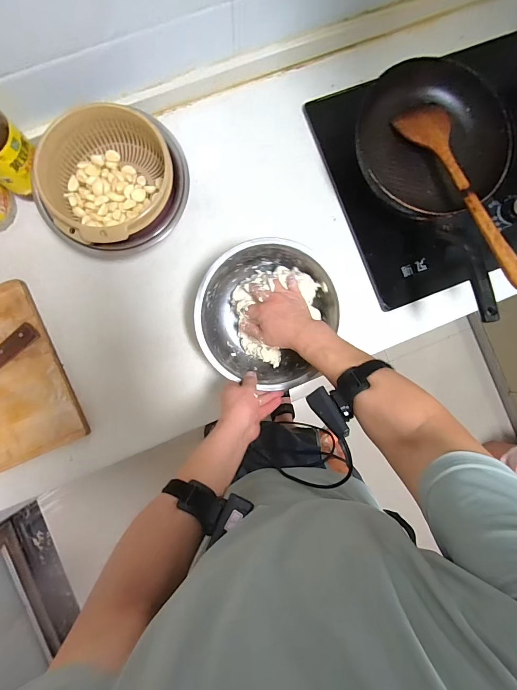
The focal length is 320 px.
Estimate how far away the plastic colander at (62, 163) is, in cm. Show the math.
Endpoints: (103, 103), (103, 244)
Physical size ≈ 23.4 cm
Size in the image = 244 - 103 = 141 px
Distance = focal length * physical size / size in the image = 320 * 23.4 / 141 = 53.1 cm
